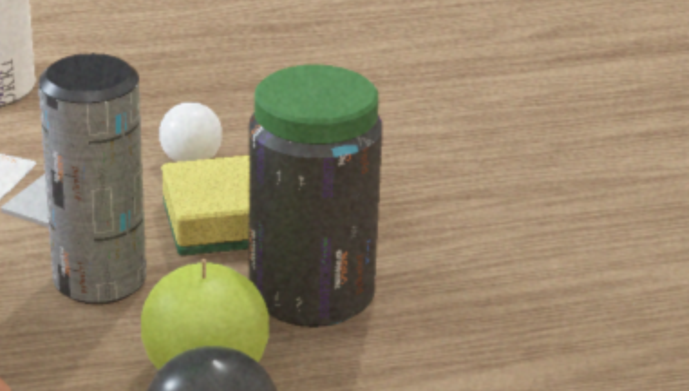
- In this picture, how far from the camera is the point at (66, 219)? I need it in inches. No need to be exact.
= 34
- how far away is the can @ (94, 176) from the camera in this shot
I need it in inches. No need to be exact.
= 33
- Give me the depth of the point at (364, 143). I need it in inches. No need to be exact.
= 33
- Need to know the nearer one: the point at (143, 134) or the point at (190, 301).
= point at (190, 301)
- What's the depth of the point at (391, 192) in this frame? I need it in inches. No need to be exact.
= 39
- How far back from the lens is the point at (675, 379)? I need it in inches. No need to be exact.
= 34
